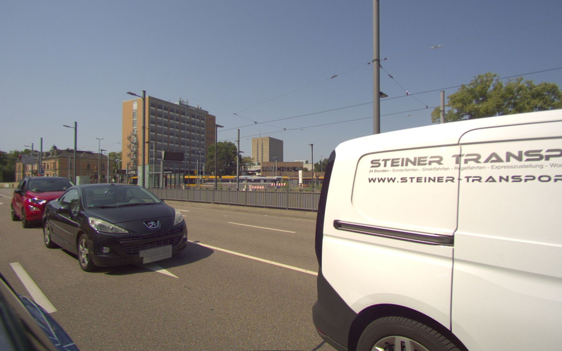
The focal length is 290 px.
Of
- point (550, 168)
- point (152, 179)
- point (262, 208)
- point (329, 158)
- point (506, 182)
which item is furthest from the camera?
point (152, 179)

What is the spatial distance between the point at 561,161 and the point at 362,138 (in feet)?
3.34

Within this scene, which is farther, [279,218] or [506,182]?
[279,218]

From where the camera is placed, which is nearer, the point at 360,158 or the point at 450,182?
the point at 450,182

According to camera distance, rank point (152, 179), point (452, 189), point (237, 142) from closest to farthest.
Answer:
point (452, 189) < point (237, 142) < point (152, 179)

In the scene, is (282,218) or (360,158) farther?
(282,218)

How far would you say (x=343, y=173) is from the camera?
2033mm

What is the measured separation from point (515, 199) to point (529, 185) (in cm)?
8

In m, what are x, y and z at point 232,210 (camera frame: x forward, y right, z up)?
(15.34, -2.31, -1.82)

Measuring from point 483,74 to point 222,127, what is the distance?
1699 cm

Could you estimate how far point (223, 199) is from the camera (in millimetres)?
16571

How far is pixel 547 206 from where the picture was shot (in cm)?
131

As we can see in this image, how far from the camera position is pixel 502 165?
57.7 inches

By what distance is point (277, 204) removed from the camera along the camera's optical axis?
13835mm

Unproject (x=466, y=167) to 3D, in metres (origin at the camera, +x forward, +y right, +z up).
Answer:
(1.57, 1.02, 0.03)

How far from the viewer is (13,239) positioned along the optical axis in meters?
7.51

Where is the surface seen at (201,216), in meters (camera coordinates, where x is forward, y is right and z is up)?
(12.79, -3.29, -1.80)

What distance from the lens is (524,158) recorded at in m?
1.41

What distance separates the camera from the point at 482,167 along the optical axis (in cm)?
153

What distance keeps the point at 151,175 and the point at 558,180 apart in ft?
150

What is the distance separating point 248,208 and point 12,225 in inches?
358

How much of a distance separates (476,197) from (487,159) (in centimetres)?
22

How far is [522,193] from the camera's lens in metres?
1.39
